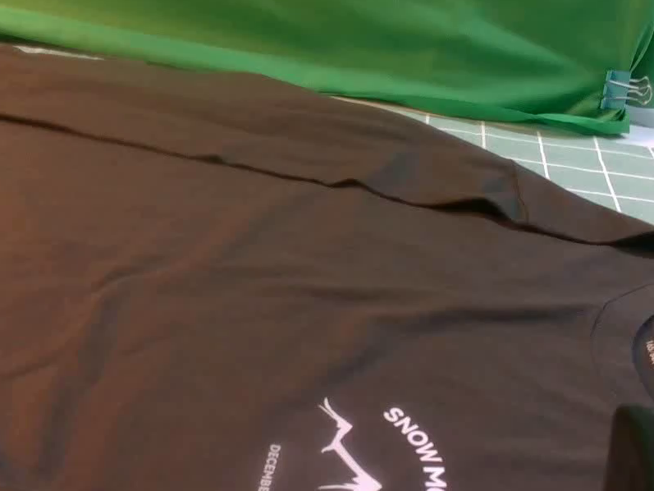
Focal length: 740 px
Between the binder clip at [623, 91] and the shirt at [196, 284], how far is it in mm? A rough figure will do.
442 millimeters

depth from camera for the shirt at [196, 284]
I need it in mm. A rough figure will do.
418 millimeters

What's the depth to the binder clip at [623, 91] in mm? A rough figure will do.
654 millimeters

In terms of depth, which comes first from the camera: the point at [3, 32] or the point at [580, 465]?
The point at [580, 465]

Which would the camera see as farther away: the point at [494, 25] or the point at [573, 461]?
The point at [494, 25]

